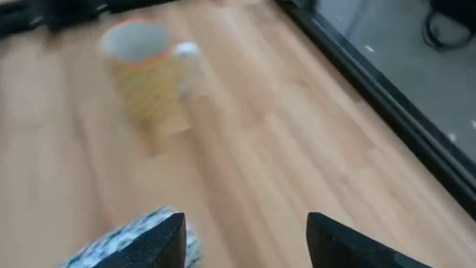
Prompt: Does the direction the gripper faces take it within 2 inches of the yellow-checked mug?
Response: No.

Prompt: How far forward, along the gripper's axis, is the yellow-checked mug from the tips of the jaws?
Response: Around 9.8 inches.

